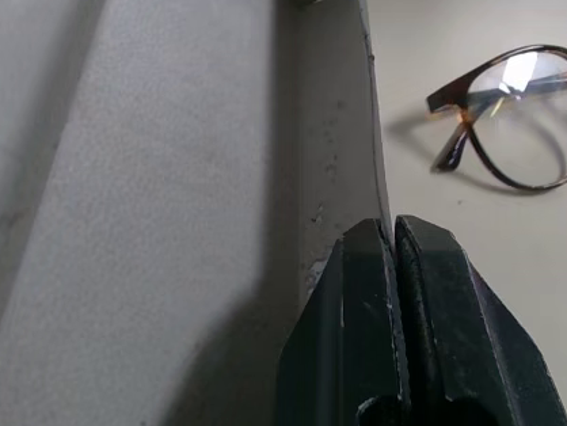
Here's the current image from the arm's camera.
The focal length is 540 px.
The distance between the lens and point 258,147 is 123 mm.
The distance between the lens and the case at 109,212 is 93 mm.
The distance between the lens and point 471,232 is 153 mm.
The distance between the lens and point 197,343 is 90 mm.
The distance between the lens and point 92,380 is 80 mm.
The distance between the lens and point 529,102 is 189 mm.
